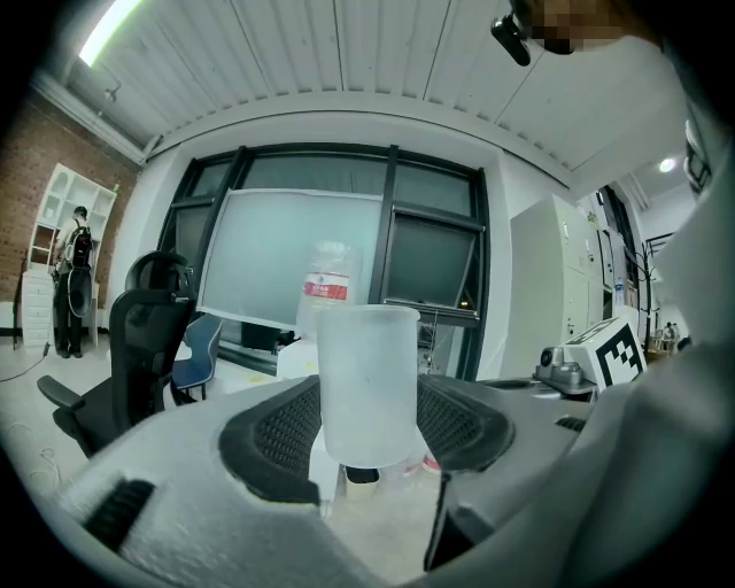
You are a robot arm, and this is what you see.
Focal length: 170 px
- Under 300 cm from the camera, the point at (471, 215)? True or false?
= true
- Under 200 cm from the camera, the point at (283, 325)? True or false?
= true
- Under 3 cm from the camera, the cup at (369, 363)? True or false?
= false
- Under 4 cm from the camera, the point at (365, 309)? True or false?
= false
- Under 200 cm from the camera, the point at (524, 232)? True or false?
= true
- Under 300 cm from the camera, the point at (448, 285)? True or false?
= true
